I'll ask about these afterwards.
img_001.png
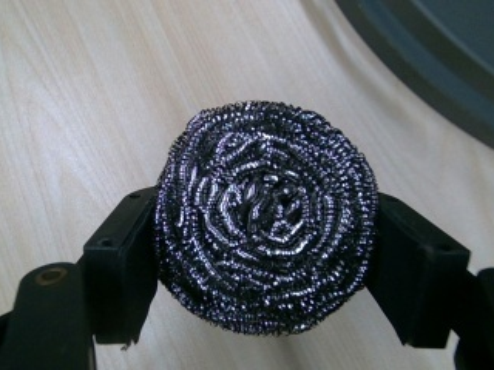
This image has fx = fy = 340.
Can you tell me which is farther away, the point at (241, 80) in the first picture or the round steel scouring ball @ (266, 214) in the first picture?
The point at (241, 80) in the first picture.
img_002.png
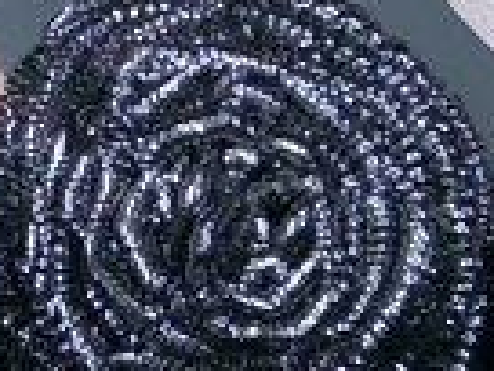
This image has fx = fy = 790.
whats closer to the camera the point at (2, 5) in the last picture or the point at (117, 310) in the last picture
The point at (117, 310) in the last picture.
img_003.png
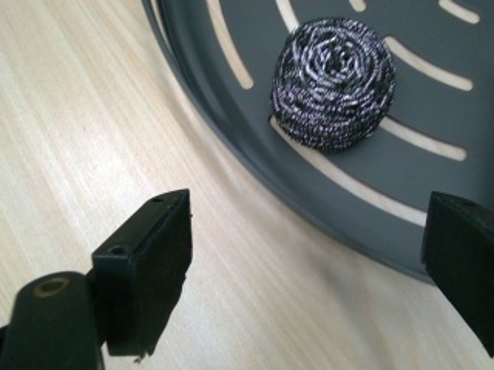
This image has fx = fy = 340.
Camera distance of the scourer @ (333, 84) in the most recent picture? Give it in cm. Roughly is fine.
15 centimeters.
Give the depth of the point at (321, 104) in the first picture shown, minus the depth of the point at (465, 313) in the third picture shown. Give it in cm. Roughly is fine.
10 centimeters.
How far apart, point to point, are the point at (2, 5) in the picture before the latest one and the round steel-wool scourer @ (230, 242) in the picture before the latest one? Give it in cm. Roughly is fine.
9 centimeters.
